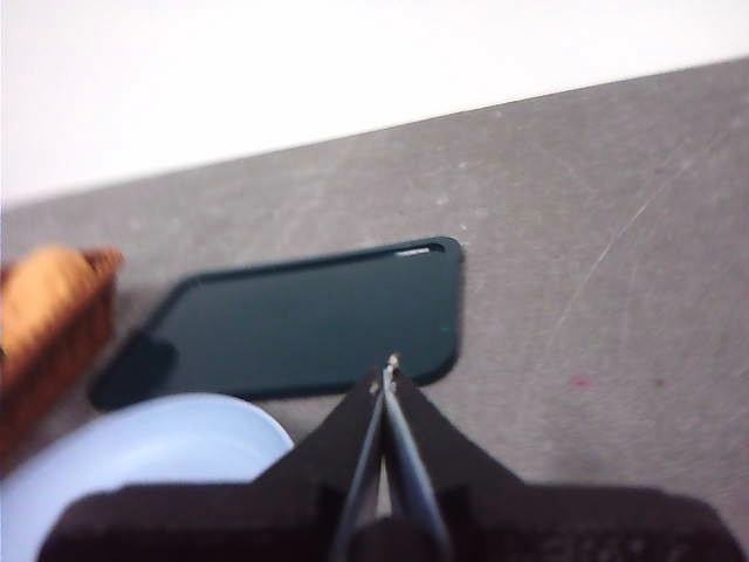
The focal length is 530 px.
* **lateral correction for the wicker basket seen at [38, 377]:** left
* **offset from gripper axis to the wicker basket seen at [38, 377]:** 237 mm left and 122 mm down
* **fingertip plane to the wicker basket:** 210 mm
